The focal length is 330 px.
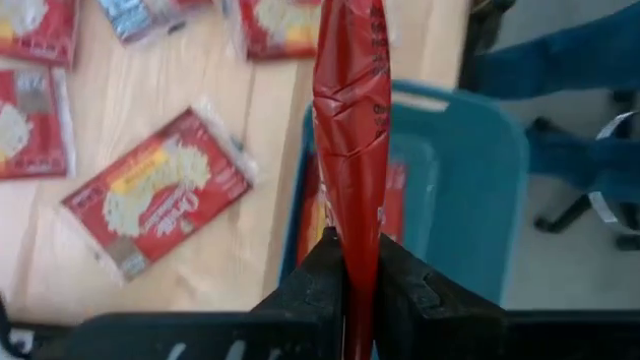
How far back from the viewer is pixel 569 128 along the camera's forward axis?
129.2cm

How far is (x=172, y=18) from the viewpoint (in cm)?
33.3

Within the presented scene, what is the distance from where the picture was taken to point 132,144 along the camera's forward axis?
341 millimetres

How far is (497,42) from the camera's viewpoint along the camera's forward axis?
1.156 feet

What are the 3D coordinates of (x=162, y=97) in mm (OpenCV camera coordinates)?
(-164, -86, 342)

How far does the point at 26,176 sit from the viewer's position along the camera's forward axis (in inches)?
12.68

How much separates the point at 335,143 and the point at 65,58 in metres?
0.36

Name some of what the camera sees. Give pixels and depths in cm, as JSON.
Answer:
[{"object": "teal basket", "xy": [473, 181], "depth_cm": 31.7}, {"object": "red popcorn bag", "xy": [354, 119], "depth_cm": 7.8}]

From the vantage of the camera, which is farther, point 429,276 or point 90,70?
point 90,70

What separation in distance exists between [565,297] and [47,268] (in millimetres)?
1716

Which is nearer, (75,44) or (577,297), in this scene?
(75,44)

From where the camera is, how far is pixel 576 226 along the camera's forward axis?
134.7 cm

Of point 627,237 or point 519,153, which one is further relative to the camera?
point 627,237

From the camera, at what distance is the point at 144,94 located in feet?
1.12

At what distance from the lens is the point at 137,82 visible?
0.34 m

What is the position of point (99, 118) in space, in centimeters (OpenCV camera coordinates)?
(-22.5, -6.3, 33.5)

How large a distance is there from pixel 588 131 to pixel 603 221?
38.6 cm

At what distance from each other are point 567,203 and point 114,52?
5.264 ft
